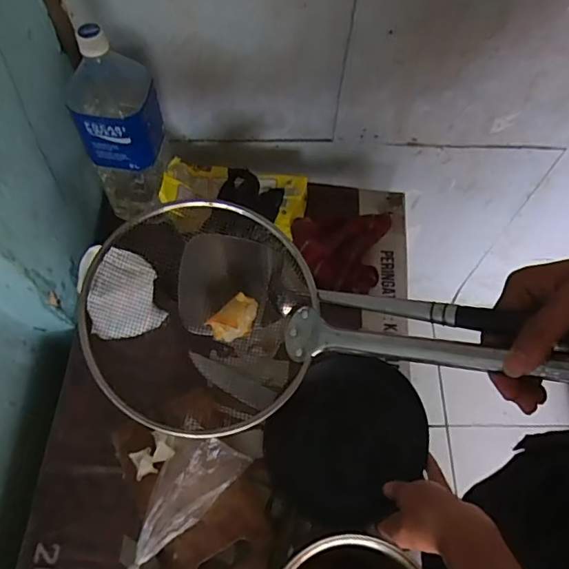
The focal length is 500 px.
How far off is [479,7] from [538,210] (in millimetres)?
548

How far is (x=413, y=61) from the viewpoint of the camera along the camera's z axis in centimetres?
69.6

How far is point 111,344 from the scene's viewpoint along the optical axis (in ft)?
2.322

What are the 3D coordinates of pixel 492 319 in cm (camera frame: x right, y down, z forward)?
(15.3, 2.6, 36.8)

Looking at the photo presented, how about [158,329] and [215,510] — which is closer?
[215,510]

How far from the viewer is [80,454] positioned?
653 mm

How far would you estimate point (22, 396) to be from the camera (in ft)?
2.316

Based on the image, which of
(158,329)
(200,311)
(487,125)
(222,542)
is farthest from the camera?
(487,125)

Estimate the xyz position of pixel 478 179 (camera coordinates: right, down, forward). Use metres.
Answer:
(0.364, -0.197, 0.937)

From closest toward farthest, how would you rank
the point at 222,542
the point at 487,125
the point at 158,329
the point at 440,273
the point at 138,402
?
the point at 222,542 → the point at 138,402 → the point at 158,329 → the point at 487,125 → the point at 440,273

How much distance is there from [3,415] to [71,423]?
0.289 feet

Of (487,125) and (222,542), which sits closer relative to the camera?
(222,542)

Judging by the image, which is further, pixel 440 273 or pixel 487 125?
pixel 440 273

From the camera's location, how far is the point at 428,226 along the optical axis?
3.642 ft

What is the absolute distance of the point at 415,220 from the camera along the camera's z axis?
1081 mm

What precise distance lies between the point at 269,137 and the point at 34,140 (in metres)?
0.373

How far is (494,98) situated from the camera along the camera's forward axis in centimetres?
75.6

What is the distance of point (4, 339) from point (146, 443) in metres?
0.238

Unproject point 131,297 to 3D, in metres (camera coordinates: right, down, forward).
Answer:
(-0.191, 0.017, 0.624)

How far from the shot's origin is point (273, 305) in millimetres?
479

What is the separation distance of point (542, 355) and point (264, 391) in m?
0.416

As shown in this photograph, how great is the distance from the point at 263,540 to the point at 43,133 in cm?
56.7

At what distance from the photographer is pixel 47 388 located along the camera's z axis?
2.541 ft
